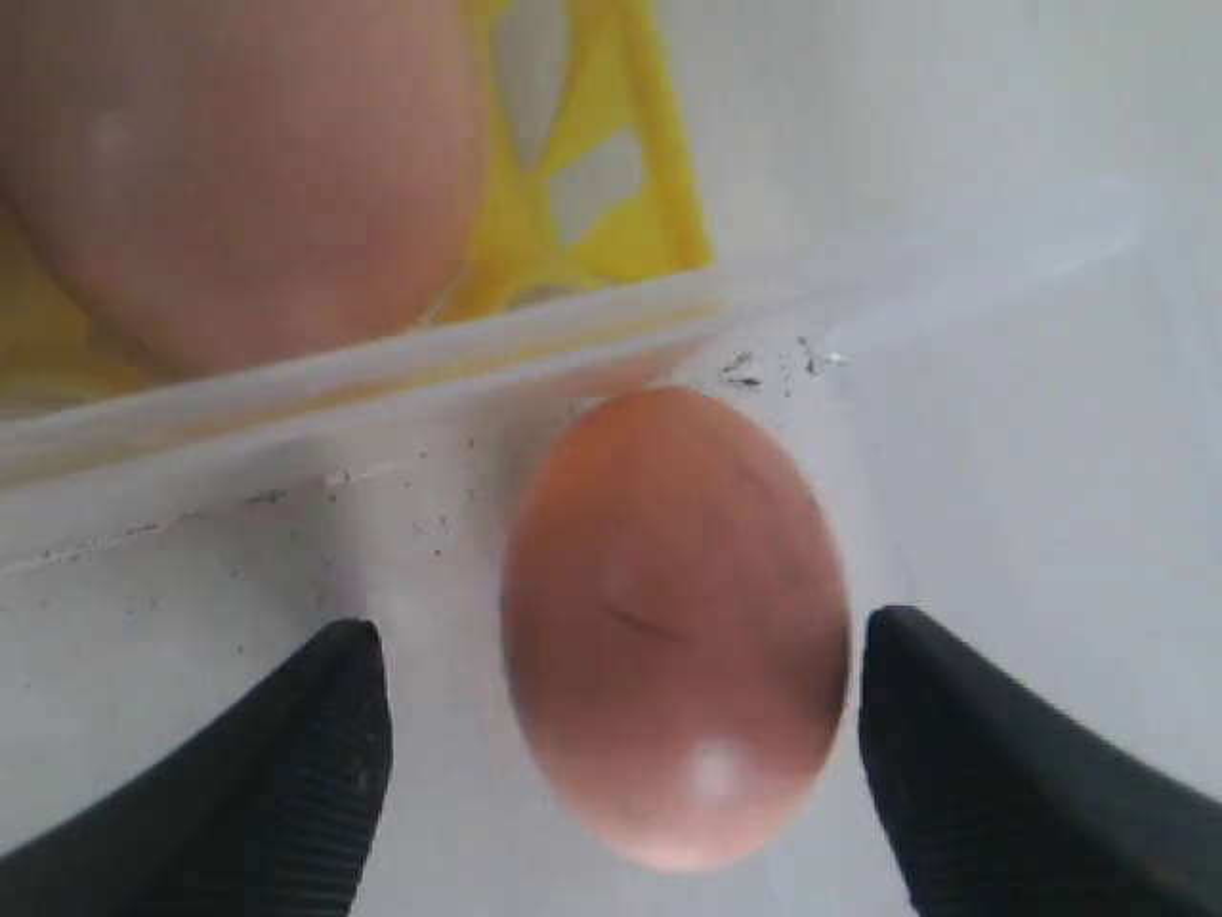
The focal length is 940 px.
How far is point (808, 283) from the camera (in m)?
0.160
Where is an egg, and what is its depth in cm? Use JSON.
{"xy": [673, 619], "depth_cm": 9.9}
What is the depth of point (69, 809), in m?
0.118
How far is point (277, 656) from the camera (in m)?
0.127
